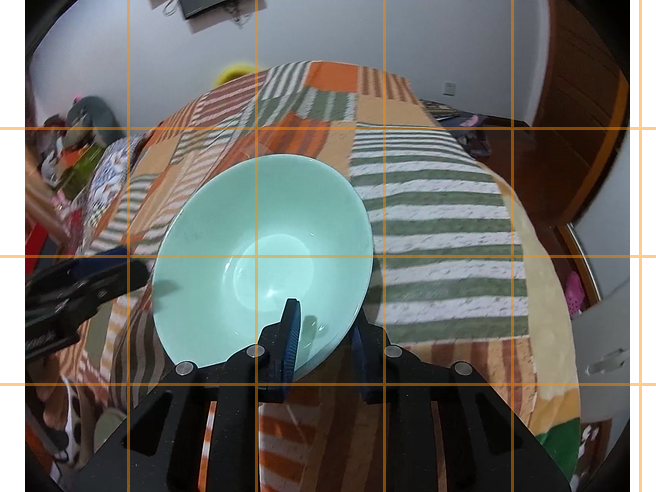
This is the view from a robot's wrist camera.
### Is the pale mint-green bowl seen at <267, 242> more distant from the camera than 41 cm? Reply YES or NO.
NO.

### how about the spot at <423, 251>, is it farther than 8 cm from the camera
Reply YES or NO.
YES.

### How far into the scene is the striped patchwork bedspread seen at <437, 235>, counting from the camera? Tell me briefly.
Maybe 15.7 cm.

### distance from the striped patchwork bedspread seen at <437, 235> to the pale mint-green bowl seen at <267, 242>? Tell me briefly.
Approximately 12.6 cm.

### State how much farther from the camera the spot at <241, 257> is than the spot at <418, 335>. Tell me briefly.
My estimate is 4.9 cm.

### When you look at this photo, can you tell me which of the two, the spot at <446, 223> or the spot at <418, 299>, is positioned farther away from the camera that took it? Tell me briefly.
The spot at <446, 223> sits farther back.

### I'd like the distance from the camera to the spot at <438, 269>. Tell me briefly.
That's 14.3 cm.

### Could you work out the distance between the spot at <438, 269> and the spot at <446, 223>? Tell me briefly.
About 4.1 cm apart.

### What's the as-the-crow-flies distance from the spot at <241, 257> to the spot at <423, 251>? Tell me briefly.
About 13.5 cm apart.

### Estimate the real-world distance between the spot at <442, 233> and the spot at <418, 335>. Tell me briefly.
About 7.8 cm, straight-line.

